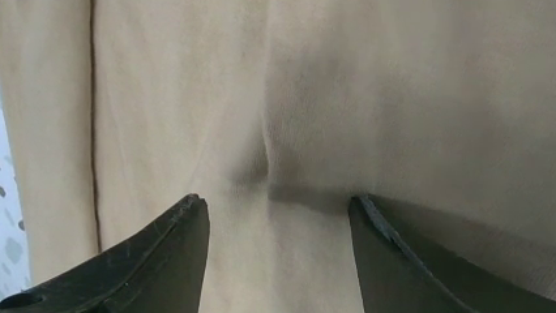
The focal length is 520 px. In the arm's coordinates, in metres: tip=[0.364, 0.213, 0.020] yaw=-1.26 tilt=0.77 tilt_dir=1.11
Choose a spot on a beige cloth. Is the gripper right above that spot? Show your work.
Beige cloth: at (278, 22)
Spot straight below the gripper: (292, 198)
Gap right in the picture ≈ -0.006 m
Gap up in the picture ≈ 0.051 m
Picture right, in the arm's axes = (cos(yaw), sin(yaw)) = (cos(-1.26), sin(-1.26)) = (0.306, -0.952)
Picture up, in the arm's axes = (-sin(yaw), cos(yaw)) = (0.952, 0.306)
Move = gap right * picture right + gap up * picture up = -0.006 * (0.306, -0.952) + 0.051 * (0.952, 0.306) = (0.047, 0.021) m
Target = tip + move = (0.364, 0.213) + (0.047, 0.021) = (0.411, 0.234) m
Distance to move = sqrt(0.047^2 + 0.021^2) = 0.051 m
Lined up (within 0.02 m)? 0.051 >= 0.02, so no
